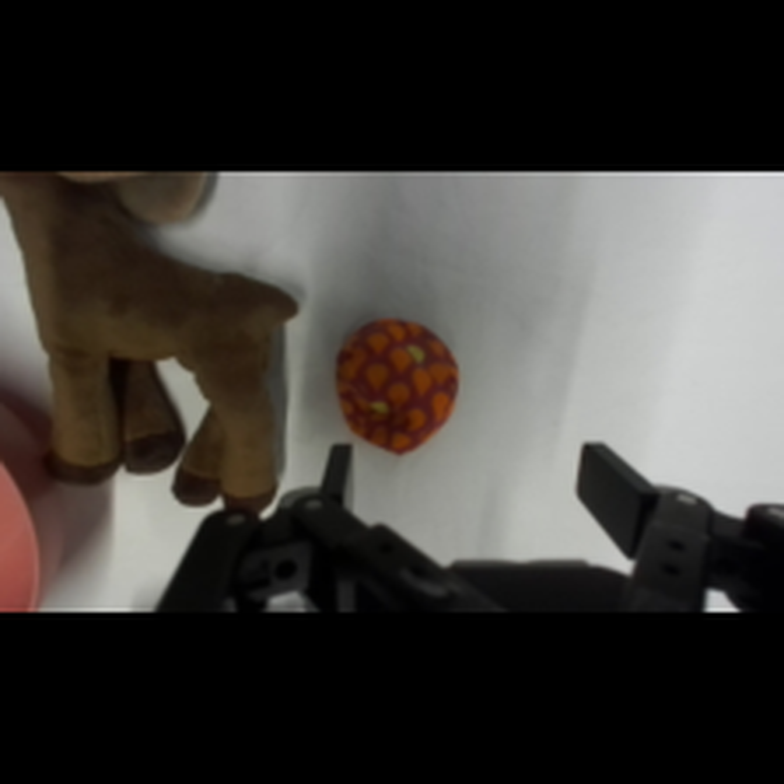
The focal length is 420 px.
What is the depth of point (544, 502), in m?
0.275
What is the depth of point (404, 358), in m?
0.199
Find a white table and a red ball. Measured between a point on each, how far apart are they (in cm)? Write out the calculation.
White table: pixel (596, 299), depth: about 25.2 cm
Red ball: pixel (397, 386), depth: about 19.5 cm
Difference across the image: about 13.1 cm
Depth difference = 25.2 - 19.5 = 5.7 cm
Straight-line distance = sqrt(difference across the image^2 + depth difference^2) = sqrt(13.1^2 + 5.7^2) = 14.3 cm
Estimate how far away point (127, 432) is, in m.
0.211
